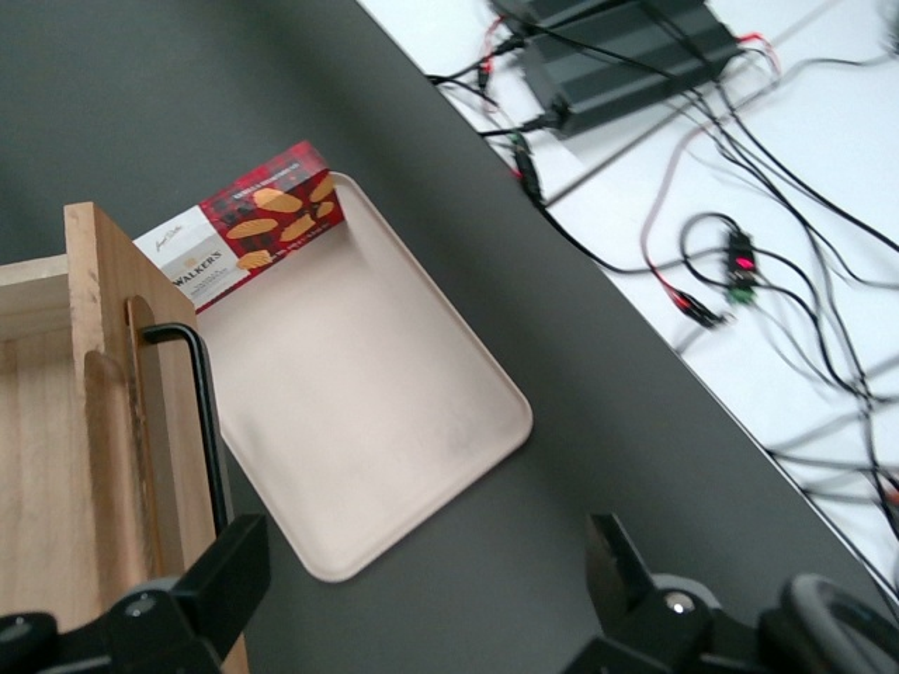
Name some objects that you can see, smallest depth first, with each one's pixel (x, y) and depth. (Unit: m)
- wooden drawer: [104, 489]; 0.225 m
- red Walkers cookie box: [217, 246]; 0.515 m
- beige rectangular tray: [356, 402]; 0.559 m
- black power supply: [624, 56]; 0.645 m

